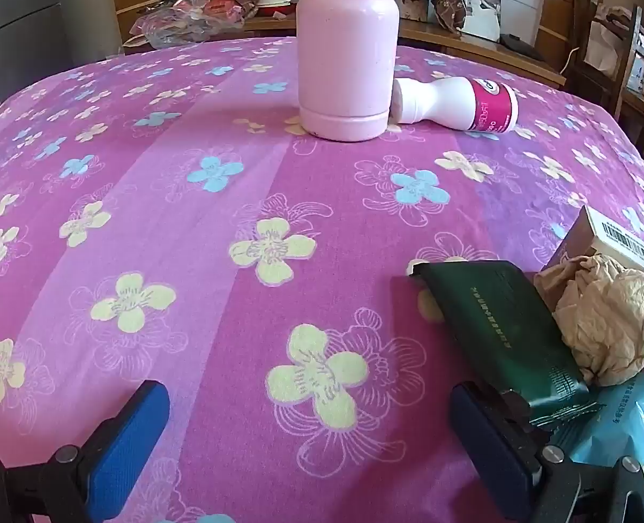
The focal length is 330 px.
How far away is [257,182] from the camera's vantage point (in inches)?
7.51

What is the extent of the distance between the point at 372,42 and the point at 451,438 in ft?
0.698

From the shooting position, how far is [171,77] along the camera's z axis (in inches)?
14.35

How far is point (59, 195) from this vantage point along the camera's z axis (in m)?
0.192

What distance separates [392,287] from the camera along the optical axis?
0.143 m

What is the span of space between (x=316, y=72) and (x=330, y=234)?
115 millimetres

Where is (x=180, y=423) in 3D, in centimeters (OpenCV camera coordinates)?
(-5.0, 5.7, 10.0)

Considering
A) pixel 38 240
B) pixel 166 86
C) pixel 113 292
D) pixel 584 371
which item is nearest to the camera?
pixel 584 371

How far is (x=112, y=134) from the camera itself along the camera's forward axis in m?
0.253

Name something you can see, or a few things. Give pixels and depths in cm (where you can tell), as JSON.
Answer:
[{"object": "crumpled beige paper ball", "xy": [613, 319]}, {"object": "white-magenta bottle", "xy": [463, 105], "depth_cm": 22.6}, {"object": "barcoded carton", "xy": [629, 244]}, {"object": "dark green packet", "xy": [501, 330], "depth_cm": 10.4}, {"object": "pink flask", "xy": [348, 40], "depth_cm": 16.8}, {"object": "pink flowered tablecloth", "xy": [211, 266], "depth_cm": 14.7}]

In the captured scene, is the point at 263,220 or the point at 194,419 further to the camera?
the point at 263,220

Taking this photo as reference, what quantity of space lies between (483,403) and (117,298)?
6.20 inches

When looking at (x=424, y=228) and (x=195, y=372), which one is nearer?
(x=195, y=372)

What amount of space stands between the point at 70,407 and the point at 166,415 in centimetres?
4.9

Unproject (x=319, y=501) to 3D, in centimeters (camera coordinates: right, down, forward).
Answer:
(0.0, 7.6, 8.5)

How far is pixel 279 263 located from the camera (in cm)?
15.0

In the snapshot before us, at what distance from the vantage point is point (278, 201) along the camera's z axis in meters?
0.179

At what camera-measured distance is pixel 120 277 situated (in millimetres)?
142
